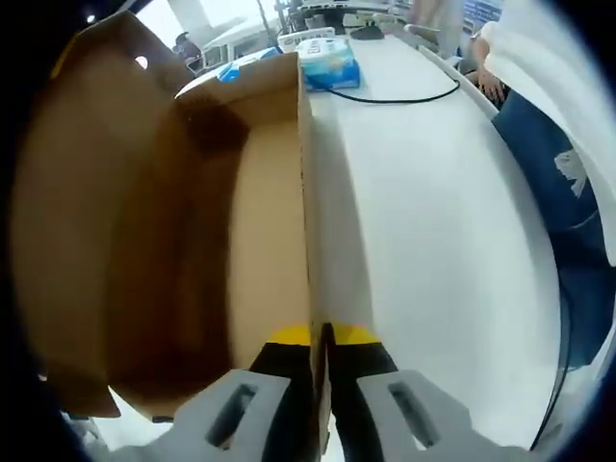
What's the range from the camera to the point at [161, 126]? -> 141 mm
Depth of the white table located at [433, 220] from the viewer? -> 153 mm
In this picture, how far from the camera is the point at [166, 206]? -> 155 mm
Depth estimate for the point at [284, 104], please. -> 187 mm
